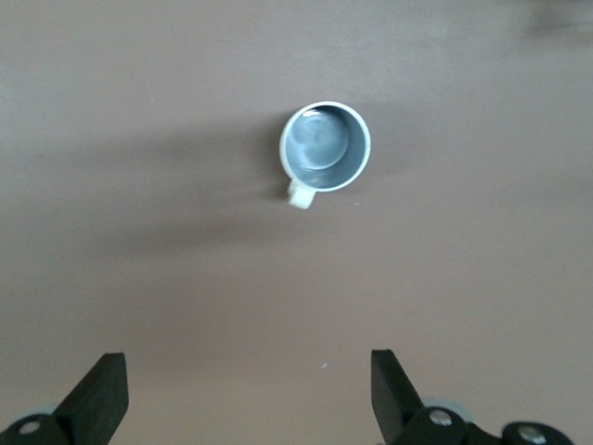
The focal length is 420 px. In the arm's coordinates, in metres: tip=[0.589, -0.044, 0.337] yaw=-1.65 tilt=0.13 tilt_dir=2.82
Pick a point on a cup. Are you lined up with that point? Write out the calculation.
Cup: at (326, 137)
Spot straight below the gripper: (274, 189)
Error right in the image ~ 0.060 m
Error up in the image ~ 0.060 m
Image right, in the arm's axes = (cos(yaw), sin(yaw)) = (cos(-1.65), sin(-1.65)) = (-0.079, -0.997)
Image up, in the arm's axes = (-sin(yaw), cos(yaw)) = (0.997, -0.079)
Move = error right * image right + error up * image up = 0.060 * (-0.079, -0.997) + 0.060 * (0.997, -0.079) = (0.055, -0.065) m
Goal = tip + move = (0.589, -0.044) + (0.055, -0.065) = (0.644, -0.109) m
Length of the move = sqrt(0.055**2 + (-0.065)**2) = 0.085 m
Lined up (within 0.02 m)? 0.085 >= 0.02, so no
